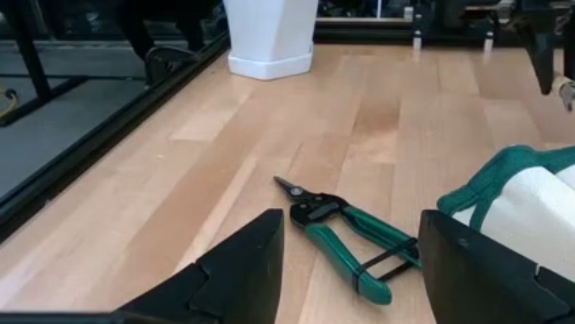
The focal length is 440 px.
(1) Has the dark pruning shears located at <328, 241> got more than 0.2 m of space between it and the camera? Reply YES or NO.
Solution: YES
